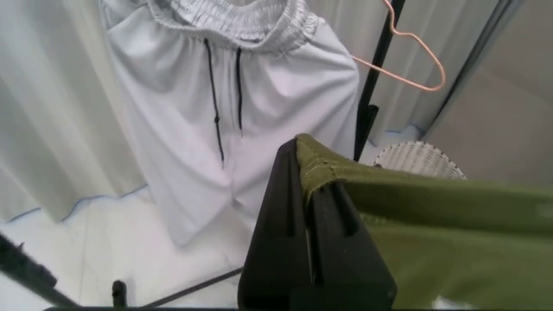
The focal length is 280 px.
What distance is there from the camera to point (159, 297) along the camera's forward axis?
3.318 ft

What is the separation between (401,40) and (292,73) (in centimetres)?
117.3

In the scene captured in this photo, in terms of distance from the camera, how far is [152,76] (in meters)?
0.468

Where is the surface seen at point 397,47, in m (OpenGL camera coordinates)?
(0.567, 0.510, -1.293)

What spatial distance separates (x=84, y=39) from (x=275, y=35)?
2.730 feet

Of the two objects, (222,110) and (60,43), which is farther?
(60,43)

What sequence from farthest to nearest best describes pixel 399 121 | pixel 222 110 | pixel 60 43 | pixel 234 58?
pixel 399 121, pixel 60 43, pixel 222 110, pixel 234 58

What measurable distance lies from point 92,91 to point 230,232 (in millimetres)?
753

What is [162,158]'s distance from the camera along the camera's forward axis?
0.572 m

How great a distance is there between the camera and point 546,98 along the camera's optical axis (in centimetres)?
110.1

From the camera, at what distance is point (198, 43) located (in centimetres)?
38.1

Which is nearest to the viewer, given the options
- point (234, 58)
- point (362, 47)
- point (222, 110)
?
point (234, 58)

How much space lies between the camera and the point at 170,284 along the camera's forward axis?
1.045 meters

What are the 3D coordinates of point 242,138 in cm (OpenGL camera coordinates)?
(-5.1, 2.9, -44.4)

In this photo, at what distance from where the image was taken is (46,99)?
930 millimetres

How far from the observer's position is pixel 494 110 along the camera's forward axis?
1.274m

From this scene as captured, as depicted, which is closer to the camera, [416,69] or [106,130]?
[106,130]

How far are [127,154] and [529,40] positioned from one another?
67.26 inches

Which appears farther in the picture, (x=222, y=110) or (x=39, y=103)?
(x=39, y=103)

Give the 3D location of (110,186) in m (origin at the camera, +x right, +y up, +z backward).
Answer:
(-0.748, -0.132, -1.272)

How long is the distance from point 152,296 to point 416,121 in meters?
1.733

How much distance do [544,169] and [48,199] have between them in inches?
80.22

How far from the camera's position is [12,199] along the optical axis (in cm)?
114.0
